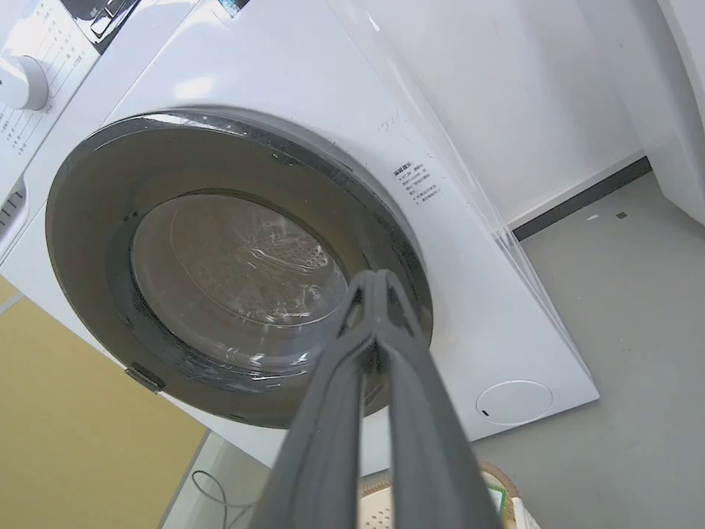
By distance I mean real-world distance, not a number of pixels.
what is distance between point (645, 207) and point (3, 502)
Estimated: 159.9 cm.
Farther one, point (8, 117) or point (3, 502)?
Point (3, 502) is farther.
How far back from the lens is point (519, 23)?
I'd say 68.6 cm.
